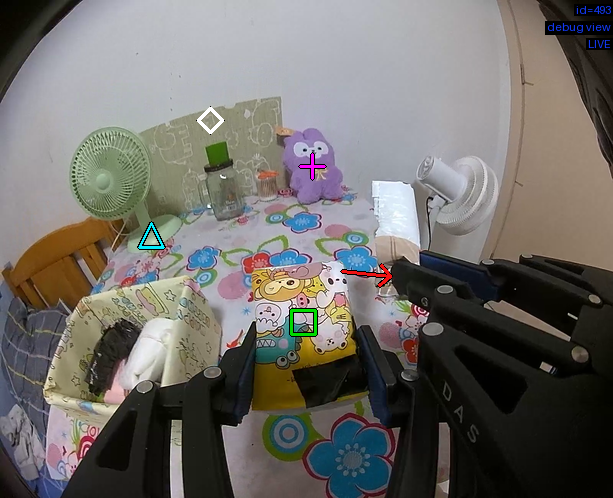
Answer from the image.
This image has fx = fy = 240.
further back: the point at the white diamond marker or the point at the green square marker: the point at the white diamond marker
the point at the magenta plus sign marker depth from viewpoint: 55.1 cm
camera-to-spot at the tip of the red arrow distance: 13.4 cm
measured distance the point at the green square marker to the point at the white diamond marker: 64.8 cm
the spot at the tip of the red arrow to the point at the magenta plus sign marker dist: 49.3 cm
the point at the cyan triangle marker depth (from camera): 50.2 cm
